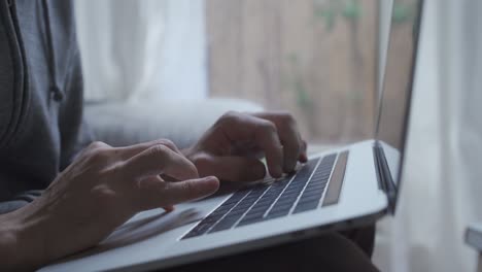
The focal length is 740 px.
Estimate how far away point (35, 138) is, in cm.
78.1
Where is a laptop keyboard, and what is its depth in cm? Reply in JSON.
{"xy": [271, 199], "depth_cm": 59.9}
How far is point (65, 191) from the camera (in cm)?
58.8
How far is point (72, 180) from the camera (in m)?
0.592
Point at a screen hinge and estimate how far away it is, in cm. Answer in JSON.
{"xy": [384, 176], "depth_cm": 60.4}
